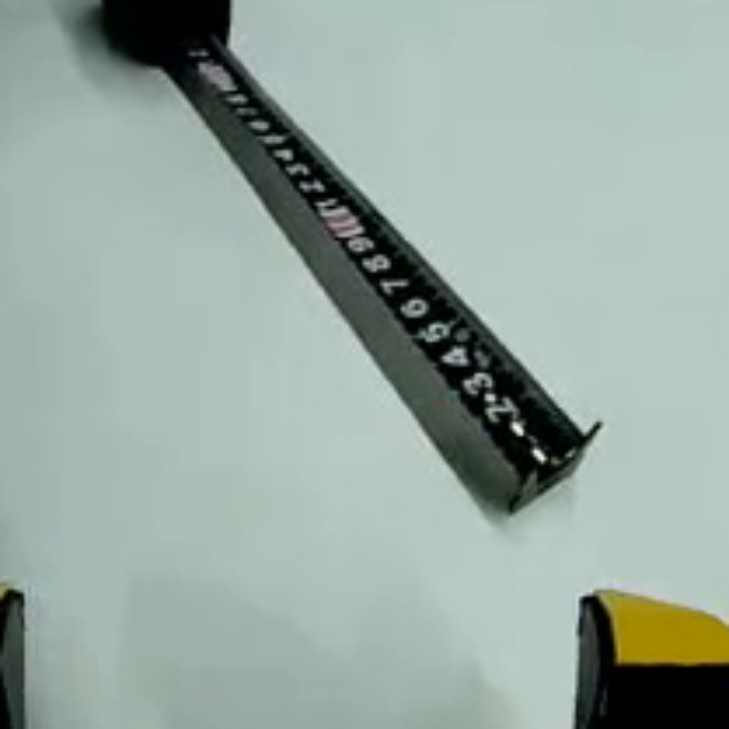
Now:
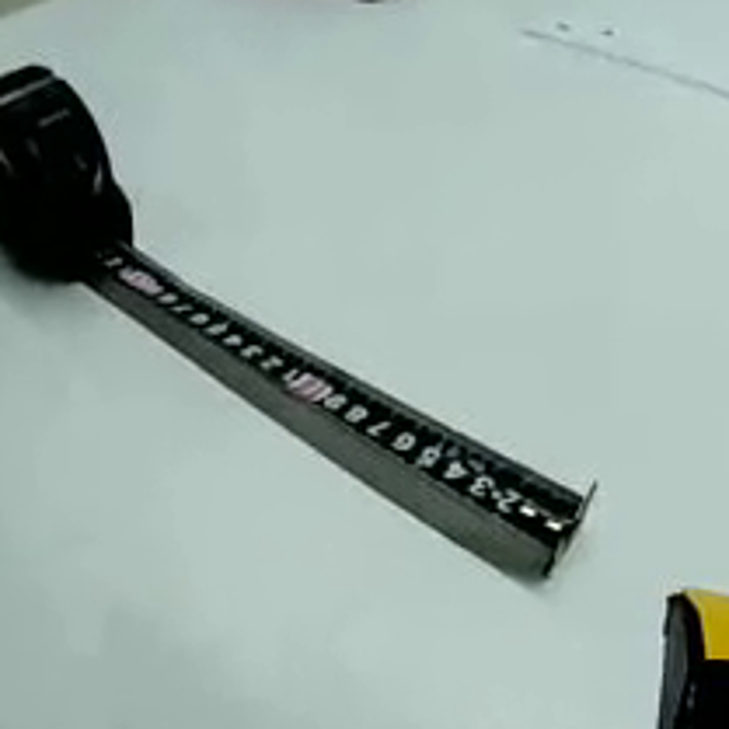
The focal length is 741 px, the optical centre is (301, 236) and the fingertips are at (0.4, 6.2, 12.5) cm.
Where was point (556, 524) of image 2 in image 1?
[542, 456]
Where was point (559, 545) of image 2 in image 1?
[533, 481]
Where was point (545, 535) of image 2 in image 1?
[524, 464]
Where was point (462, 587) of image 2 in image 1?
[424, 492]
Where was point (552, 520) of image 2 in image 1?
[539, 449]
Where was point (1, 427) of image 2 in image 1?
[32, 189]
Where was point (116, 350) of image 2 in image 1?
[172, 140]
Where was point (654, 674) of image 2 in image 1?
[574, 669]
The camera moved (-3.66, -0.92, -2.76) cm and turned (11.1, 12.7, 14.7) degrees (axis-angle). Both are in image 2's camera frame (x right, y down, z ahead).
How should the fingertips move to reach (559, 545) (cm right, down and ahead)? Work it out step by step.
Same point in image 1: (533, 481)
Lens distortion: too large to triangulate
Depth ≈ 18.9 cm
Right of the camera ≈ 7.4 cm
Down from the camera ≈ 8.8 cm
Offset = (right, down, depth) - fingertips = (7.4, 8.8, 18.9) - (0.4, 6.2, 12.5) = (7.0, 2.6, 6.4) cm
Would the fingertips close on that exact spot? no
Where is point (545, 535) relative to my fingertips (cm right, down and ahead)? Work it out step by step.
Same point in image 1: (524, 464)
Lens distortion: too large to triangulate
Depth ≈ 19.2 cm
Right of the camera ≈ 7.0 cm
Down from the camera ≈ 8.6 cm
Offset = (right, down, depth) - fingertips = (7.0, 8.6, 19.2) - (0.4, 6.2, 12.5) = (6.6, 2.4, 6.7) cm
Would the fingertips close on that exact spot? no
